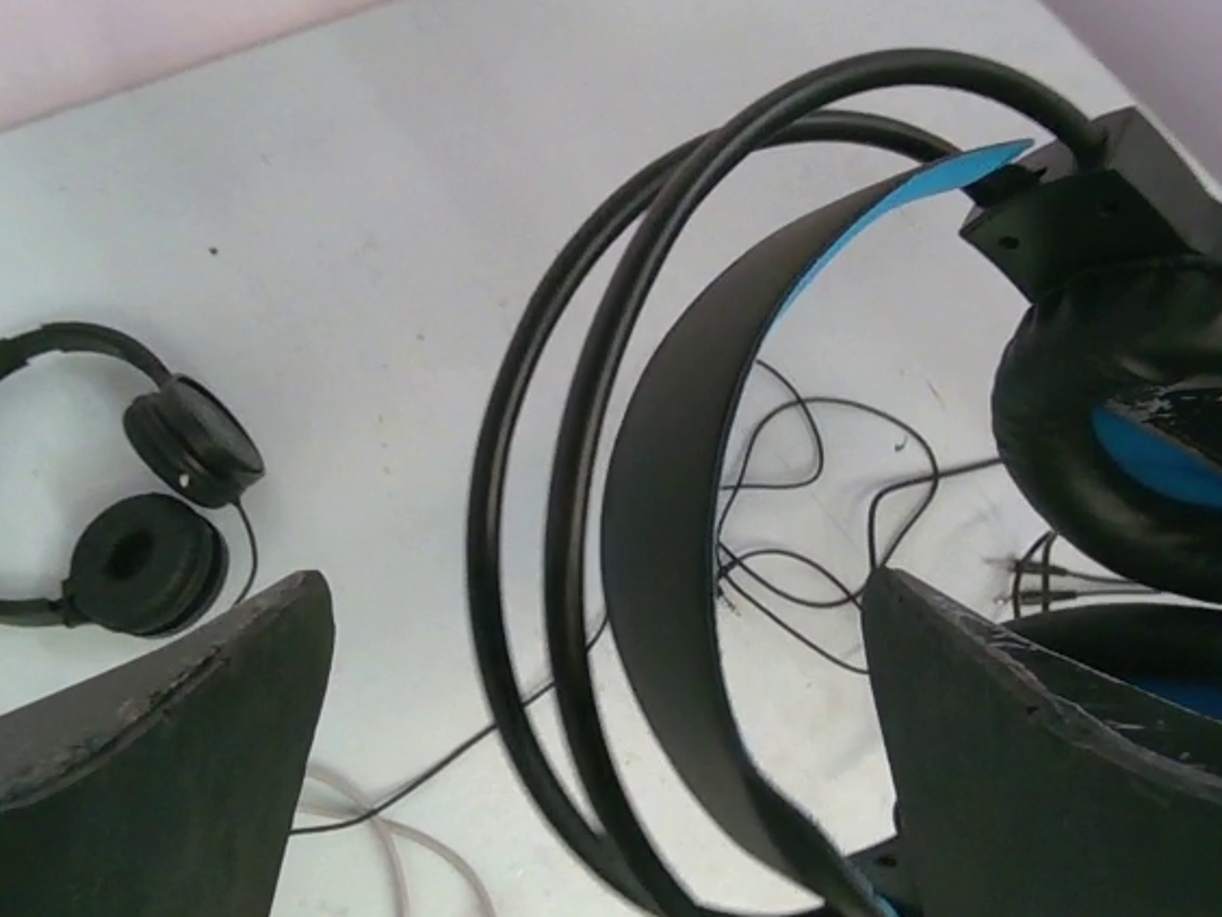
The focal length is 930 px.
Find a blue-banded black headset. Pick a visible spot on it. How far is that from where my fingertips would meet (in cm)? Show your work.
Where the fingertips would meet: pixel (597, 588), depth ≈ 14.9 cm
Blue-banded black headset: pixel (150, 560), depth ≈ 43.6 cm
Forward = object depth - fingertip depth = 43.6 - 14.9 = 28.7 cm
Right of the fingertips ≈ -21.5 cm
Down from the fingertips ≈ 2.2 cm
Distance = sqrt(forward^2 + right^2 + down^2) = sqrt(28.7^2 + (-21.5)^2 + 2.2^2) = 35.9 cm
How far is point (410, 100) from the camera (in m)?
0.62
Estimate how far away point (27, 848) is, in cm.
6.9
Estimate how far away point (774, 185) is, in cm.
63.4
